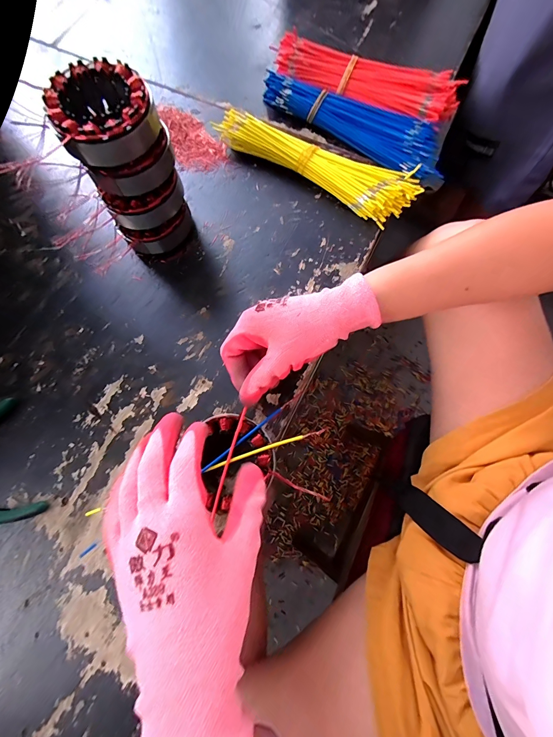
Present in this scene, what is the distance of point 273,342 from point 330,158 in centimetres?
28.5

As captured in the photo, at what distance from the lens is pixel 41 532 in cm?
31.3

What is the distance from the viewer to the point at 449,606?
0.300m

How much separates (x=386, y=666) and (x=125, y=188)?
55.2 cm

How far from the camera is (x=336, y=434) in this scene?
871mm

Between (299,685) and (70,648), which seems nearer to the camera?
(70,648)

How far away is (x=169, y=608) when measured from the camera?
0.529ft

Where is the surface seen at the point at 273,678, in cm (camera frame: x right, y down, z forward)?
(-0.3, 33.7, 34.2)

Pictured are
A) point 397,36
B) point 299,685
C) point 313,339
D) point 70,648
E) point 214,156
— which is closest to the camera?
point 313,339

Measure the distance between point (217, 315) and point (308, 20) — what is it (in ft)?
1.717

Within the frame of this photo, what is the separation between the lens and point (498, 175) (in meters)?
0.508

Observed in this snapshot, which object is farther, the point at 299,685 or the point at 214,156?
the point at 214,156

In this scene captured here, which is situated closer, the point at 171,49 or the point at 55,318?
the point at 55,318

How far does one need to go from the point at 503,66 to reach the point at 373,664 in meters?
0.746

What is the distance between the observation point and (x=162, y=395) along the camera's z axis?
0.346 meters

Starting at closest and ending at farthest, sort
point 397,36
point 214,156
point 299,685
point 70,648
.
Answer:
point 70,648 → point 299,685 → point 214,156 → point 397,36

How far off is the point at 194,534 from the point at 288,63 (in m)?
0.584

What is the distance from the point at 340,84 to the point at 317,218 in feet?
0.663

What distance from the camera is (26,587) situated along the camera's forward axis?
0.980 ft

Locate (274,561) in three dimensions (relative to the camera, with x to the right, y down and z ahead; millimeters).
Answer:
(-5, 488, 796)

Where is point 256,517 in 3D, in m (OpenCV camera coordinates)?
(-0.014, 0.103, 0.217)

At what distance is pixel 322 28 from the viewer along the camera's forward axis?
49.5 cm

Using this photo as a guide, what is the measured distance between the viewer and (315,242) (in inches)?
15.31
